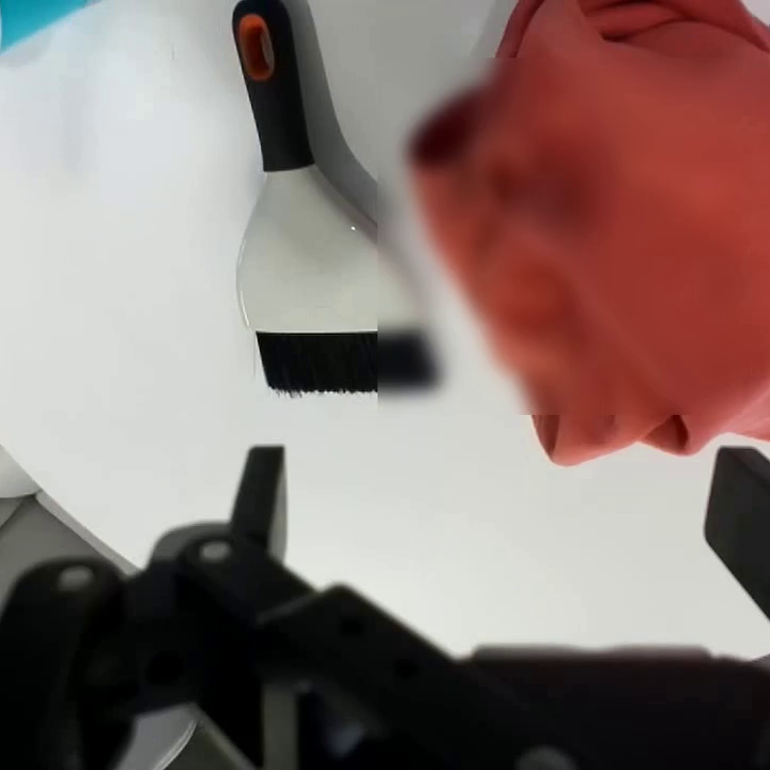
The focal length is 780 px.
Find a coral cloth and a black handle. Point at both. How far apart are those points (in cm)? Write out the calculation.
Coral cloth: pixel (728, 228), depth ~ 34.6 cm
Black handle: pixel (267, 46), depth ~ 48.4 cm
Offset in the image plane ~ 25.8 cm
Depth offset = 48.4 - 34.6 = 13.8 cm
Straight-line distance = sqrt(offset in the image plane**2 + depth offset**2) = sqrt(25.8**2 + 13.8**2) = 29.3 cm
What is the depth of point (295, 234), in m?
0.553
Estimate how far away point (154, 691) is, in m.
0.115
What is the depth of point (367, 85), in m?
0.498
